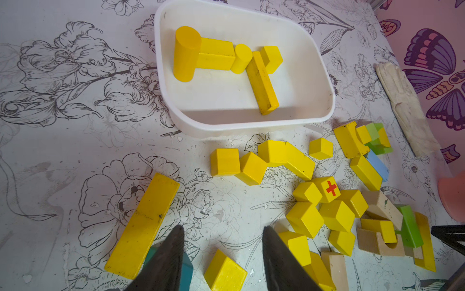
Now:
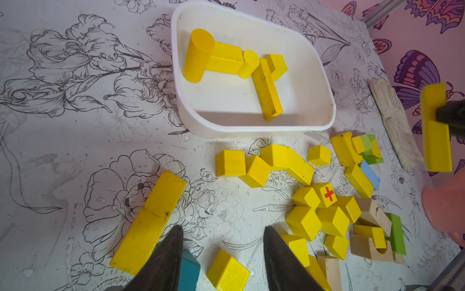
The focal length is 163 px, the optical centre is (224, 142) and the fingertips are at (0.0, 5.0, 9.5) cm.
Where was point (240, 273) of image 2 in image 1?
[237, 274]
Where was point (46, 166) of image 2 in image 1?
[40, 174]
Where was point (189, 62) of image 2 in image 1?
[178, 61]
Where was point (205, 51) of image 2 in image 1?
[191, 48]
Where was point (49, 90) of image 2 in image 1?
[40, 100]
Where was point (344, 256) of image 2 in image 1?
[350, 252]
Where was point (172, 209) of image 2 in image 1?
[166, 211]
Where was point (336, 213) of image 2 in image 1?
[339, 208]
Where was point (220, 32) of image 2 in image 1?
[208, 27]
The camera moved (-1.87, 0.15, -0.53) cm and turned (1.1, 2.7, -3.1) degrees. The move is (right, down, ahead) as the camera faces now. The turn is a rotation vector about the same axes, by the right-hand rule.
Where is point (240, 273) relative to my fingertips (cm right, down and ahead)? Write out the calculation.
Same point in image 1: (237, 274)
Lens distortion: small
Corrected for the turn = (237, 274) rotated by (-1.1, -2.7, 3.1) degrees = (222, 279)
Disparity in x = 222 - 240 = -18 px
Pixels from centre = 222 - 224 = -2 px
Depth = (focal length × move right - pixels from centre × move ahead) / disparity = (163 × (-1.87) - (-2) × (-0.53)) / (-18) = (-304.81 - 1.06) / (-18) = -305.87 / (-18) = 17.0 cm
Right of the camera ≈ 1.7 cm
Down from the camera ≈ 12.8 cm
From the fingertips = (right, down, depth) - fingertips = (1.7, 12.8, 17.0) - (0.0, 5.0, 9.5) = (1.7, 7.8, 7.5) cm
Between the fingers? no
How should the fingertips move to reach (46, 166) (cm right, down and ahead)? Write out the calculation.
Same point in image 1: (40, 174)
Lens distortion: small
Corrected for the turn = (40, 174) rotated by (-1.1, -2.7, 3.1) degrees = (19, 168)
Disparity in x = 19 - 46 = -27 px
Pixels from centre = 19 - 224 = -205 px
Depth = (focal length × move right - pixels from centre × move ahead) / disparity = (163 × (-1.87) - (-205) × (-0.53)) / (-27) = (-304.81 - 108.65) / (-27) = -413.46 / (-27) = 15.3 cm
Right of the camera ≈ -16.7 cm
Down from the camera ≈ 2.1 cm
From the fingertips = (right, down, depth) - fingertips = (-16.7, 2.1, 15.3) - (0.0, 5.0, 9.5) = (-16.7, -2.9, 5.8) cm
Between the fingers? no
